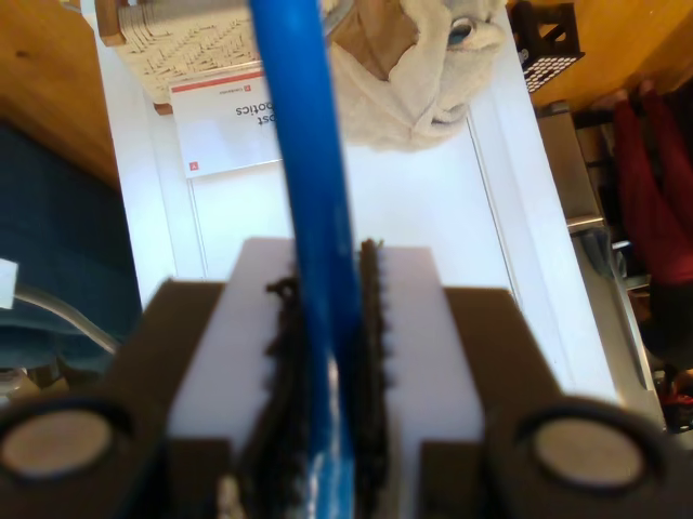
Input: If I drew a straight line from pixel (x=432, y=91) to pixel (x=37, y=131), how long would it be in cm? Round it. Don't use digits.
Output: One hundred eighty-six centimetres.
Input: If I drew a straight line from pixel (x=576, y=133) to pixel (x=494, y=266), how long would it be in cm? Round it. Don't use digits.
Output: One hundred ninety-nine centimetres.
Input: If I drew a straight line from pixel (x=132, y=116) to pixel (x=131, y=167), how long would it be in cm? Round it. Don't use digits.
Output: Fifteen centimetres.
